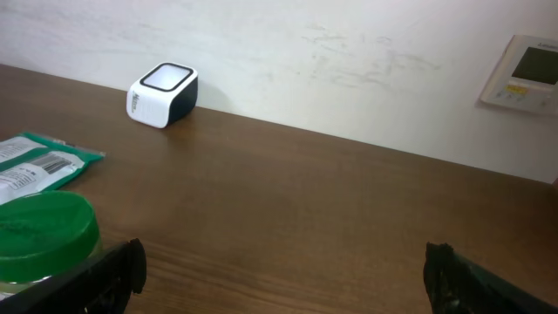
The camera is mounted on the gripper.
1. Is it a move to the right to line the TCP up with the green lid? Answer yes or no.
no
2. What's the forward offset of the green lid from the fingertips along the tool axis in meters? Reply in plain English.
The along-axis distance from the fingertips to the green lid works out to 0.081 meters.
